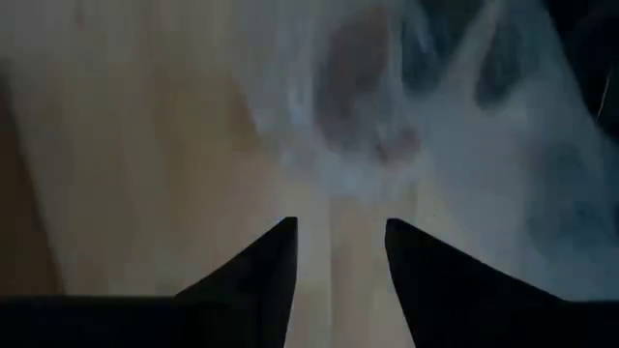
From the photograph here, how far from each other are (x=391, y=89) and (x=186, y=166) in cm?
18.8

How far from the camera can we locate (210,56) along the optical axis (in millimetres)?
248

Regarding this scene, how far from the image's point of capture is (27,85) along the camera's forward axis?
24.1 cm

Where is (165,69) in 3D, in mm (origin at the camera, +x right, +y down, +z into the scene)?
(-116, -85, 247)

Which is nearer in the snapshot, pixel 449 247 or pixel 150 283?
pixel 449 247

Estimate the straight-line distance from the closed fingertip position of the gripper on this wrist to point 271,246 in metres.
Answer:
0.036

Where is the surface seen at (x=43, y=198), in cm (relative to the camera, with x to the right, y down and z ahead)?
(-23.0, 1.9, 26.5)

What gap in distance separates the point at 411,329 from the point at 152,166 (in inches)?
9.82

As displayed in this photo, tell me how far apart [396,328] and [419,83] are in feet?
0.817

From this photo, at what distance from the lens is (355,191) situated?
0.288m

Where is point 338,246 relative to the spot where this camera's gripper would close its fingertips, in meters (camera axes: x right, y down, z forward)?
(0.015, 0.049, 0.191)

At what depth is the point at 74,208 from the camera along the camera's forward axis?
0.269 meters

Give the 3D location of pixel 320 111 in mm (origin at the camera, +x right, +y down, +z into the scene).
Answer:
(7, -55, 267)

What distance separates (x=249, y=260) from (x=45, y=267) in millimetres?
302

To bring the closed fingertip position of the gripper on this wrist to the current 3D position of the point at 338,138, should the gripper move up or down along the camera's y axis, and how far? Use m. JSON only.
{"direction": "up", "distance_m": 0.052}

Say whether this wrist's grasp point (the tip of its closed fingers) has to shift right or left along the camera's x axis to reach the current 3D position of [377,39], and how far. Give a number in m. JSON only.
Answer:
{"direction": "right", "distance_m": 0.044}

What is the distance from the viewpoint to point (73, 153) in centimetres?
25.7

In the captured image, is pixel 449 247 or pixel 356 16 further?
pixel 356 16

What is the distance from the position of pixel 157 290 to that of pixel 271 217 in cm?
12.9

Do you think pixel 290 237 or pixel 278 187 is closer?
pixel 290 237

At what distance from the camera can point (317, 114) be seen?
268 millimetres

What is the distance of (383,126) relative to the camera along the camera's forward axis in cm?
27.5

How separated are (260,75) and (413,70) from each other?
0.129 meters

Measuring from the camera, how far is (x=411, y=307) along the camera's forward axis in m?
0.086

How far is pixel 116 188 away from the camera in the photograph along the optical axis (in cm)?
26.8
